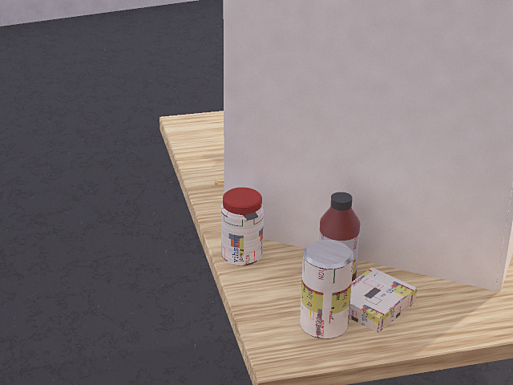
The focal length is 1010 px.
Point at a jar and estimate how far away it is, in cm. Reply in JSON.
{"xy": [242, 226], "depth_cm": 146.7}
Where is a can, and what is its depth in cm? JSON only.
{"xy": [326, 289], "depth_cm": 131.7}
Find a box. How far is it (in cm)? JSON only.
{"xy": [379, 299], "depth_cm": 139.8}
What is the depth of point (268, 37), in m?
1.404
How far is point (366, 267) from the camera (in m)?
1.511
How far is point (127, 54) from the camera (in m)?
3.970
